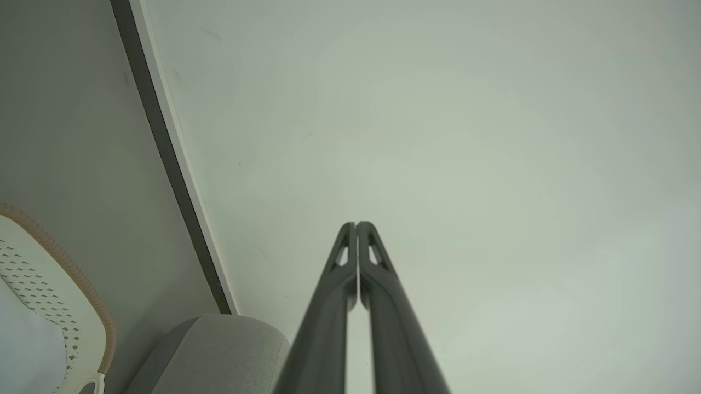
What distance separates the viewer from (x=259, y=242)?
0.787 meters

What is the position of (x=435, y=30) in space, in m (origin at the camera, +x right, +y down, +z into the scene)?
(0.166, -0.346, 0.514)

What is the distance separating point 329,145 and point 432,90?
25.5cm

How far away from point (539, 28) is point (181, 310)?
1.091 meters

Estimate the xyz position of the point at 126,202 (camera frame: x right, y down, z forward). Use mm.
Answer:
(-488, -10, 567)

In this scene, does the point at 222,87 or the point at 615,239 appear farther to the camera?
the point at 615,239

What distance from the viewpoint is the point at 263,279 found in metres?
0.862

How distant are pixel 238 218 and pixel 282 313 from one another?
0.400 meters

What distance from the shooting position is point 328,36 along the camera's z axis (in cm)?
52.6

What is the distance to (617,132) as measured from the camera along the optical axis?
583 millimetres

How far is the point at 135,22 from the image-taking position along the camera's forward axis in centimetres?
51.1

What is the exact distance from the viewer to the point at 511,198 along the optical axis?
684 millimetres

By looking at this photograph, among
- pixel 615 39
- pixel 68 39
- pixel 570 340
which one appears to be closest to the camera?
pixel 68 39

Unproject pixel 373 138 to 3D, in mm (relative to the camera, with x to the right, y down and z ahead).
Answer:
(54, -162, 622)

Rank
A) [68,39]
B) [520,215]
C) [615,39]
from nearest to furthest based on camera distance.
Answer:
[68,39]
[615,39]
[520,215]

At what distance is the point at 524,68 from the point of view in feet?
1.761

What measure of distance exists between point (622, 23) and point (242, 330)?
41.15 inches

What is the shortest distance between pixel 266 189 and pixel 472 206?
541 millimetres

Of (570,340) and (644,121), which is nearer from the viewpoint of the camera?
(644,121)

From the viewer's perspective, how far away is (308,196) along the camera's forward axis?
0.706m

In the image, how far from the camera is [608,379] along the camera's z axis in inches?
42.90

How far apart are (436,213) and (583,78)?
0.422 metres

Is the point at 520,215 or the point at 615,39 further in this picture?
the point at 520,215
